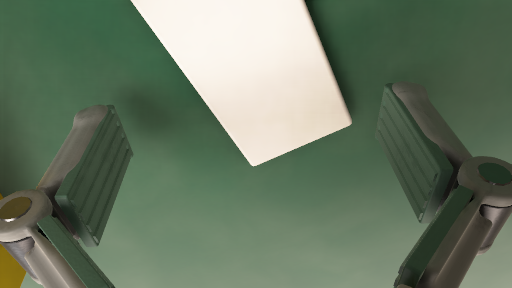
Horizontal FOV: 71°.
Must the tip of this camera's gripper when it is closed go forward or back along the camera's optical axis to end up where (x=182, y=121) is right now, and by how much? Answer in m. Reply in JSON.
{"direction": "forward", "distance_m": 0.019}

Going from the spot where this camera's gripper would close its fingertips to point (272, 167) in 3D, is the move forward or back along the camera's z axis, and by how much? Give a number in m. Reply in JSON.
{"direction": "forward", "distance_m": 0.043}

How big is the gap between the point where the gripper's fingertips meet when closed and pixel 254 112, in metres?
0.01

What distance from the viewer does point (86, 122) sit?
119mm

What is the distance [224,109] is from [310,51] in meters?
0.04

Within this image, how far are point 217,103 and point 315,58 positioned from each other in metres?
0.04

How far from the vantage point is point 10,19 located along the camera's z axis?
0.396ft

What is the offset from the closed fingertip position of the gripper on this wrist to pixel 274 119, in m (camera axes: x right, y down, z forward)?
(0.010, -0.001, 0.013)

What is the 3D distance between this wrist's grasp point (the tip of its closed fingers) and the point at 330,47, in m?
0.04

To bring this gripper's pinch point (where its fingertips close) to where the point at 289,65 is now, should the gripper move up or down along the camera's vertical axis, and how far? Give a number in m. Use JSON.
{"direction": "up", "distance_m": 0.020}

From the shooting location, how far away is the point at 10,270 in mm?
177

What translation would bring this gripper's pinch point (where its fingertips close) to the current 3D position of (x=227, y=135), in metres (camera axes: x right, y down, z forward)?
(-0.011, 0.006, 0.027)

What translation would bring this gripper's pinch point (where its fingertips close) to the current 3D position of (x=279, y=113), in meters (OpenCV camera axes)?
(0.012, -0.003, 0.012)

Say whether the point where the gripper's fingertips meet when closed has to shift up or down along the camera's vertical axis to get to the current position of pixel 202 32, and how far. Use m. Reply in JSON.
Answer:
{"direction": "up", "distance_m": 0.029}

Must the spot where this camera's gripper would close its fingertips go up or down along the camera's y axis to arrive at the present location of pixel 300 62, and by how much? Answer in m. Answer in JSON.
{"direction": "up", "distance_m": 0.021}

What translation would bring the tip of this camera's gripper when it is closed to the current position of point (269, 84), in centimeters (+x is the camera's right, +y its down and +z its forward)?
(0.7, -1.4, 0.2)

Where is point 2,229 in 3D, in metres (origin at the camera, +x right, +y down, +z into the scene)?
(-0.062, 0.021, 0.087)

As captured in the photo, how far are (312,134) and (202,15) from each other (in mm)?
69

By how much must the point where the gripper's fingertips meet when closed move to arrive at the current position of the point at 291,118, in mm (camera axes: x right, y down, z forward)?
(17, -1, 14)

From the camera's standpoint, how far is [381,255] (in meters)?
0.24
